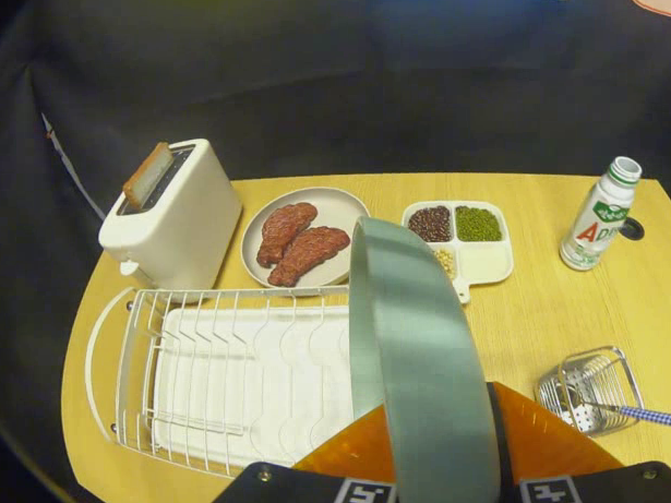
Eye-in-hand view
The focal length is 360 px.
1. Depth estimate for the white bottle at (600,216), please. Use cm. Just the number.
32.7
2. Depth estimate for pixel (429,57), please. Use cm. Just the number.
50.1
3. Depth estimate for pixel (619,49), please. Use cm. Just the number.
38.4
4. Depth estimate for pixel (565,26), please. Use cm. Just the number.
38.8
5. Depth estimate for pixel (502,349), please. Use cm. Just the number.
37.3
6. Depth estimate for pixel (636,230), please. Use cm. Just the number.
42.9
